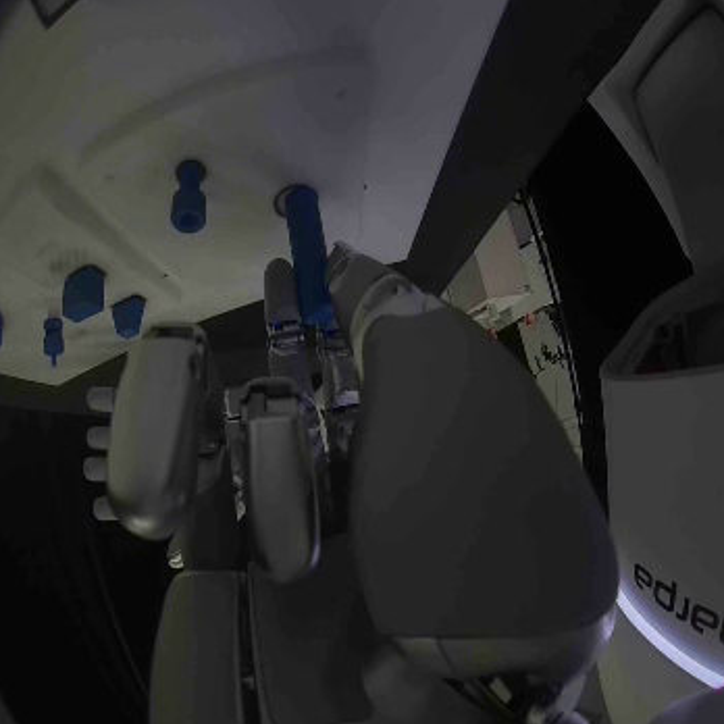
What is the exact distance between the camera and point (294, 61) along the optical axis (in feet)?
0.221

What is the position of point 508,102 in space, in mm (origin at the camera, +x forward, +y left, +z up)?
(101, -69, 103)

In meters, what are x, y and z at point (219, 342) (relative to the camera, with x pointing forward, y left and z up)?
(0.267, 0.146, 0.016)

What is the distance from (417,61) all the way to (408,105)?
0.018m

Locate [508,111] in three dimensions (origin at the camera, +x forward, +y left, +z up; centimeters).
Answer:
(10.6, -7.2, 10.3)

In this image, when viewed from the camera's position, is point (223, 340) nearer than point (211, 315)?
No

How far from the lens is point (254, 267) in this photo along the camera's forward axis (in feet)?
0.558

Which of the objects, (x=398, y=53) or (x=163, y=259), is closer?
(x=398, y=53)

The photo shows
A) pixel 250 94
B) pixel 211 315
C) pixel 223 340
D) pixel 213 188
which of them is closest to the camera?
pixel 250 94

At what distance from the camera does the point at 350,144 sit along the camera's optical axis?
104 millimetres

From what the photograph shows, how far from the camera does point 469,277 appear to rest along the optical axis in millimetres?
1269

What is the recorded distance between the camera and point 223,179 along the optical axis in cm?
9.9

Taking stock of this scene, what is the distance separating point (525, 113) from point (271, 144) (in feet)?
0.416

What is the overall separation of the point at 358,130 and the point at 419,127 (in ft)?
0.106

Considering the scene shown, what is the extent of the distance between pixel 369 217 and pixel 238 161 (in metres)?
0.089

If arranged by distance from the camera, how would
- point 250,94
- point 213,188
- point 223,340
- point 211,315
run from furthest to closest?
point 223,340
point 211,315
point 213,188
point 250,94

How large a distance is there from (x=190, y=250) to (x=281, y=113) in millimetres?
85

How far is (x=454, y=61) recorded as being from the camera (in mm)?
80

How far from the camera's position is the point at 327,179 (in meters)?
0.119

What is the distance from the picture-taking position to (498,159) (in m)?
0.140

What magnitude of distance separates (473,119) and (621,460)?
0.605 feet

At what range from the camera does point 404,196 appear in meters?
0.155

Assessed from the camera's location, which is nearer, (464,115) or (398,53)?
(398,53)
